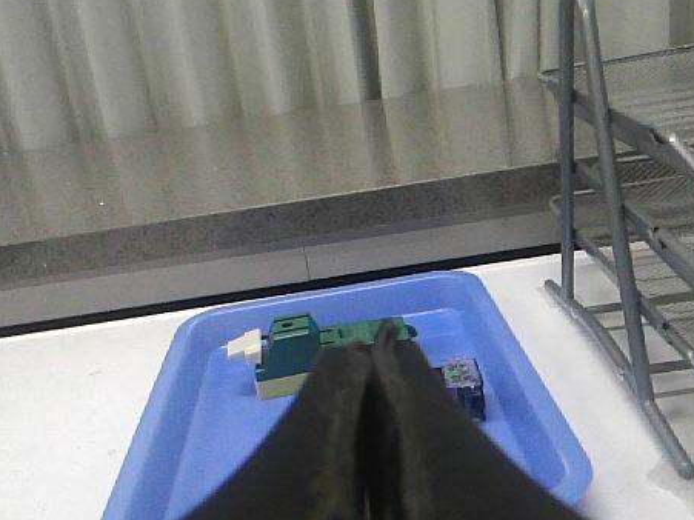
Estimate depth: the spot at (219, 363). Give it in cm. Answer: Estimated at 63.0 cm.
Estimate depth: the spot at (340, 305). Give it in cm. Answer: Estimated at 66.4 cm.
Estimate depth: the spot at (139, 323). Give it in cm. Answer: Estimated at 75.3 cm.
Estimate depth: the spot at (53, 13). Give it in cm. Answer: Estimated at 126.0 cm.
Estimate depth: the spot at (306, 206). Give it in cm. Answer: Estimated at 73.2 cm.
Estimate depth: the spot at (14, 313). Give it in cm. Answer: Estimated at 77.7 cm.
